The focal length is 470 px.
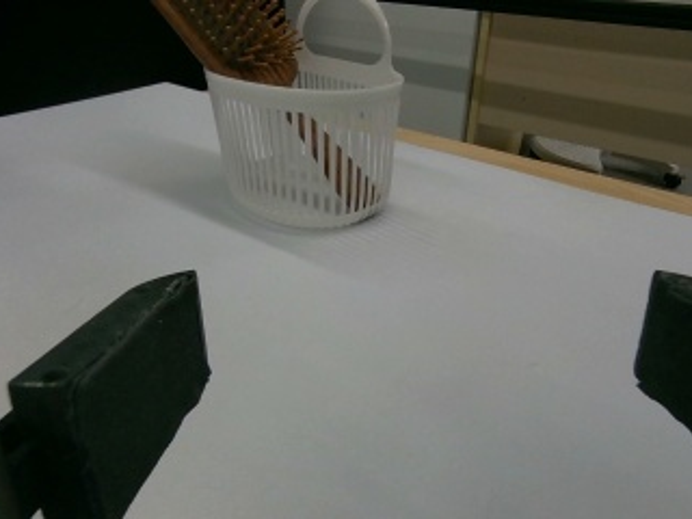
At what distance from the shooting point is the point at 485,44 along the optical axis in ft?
4.471

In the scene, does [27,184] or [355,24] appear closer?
[27,184]

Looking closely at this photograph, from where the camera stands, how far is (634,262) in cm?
28.9

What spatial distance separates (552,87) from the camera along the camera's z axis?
1307 mm

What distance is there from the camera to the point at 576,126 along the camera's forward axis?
4.330 feet

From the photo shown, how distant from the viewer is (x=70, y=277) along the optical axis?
28.1 cm

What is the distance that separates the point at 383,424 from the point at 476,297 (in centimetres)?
10.3

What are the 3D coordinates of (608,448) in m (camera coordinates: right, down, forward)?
(0.104, 0.075, 0.179)

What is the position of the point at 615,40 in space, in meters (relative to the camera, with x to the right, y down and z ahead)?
(0.688, -0.561, 1.147)

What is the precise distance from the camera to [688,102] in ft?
3.667

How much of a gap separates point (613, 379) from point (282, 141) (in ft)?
0.724

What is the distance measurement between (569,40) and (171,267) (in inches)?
51.48

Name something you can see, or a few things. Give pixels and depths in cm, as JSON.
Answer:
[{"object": "brush", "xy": [234, 33], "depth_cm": 30.7}, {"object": "basket", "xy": [303, 145], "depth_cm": 28.9}]

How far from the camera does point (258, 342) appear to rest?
0.233 meters

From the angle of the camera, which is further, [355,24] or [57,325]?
[355,24]

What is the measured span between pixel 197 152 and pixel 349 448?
1.131 ft

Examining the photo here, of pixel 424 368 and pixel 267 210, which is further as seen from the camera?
pixel 267 210

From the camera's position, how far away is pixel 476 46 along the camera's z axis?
4.490 feet
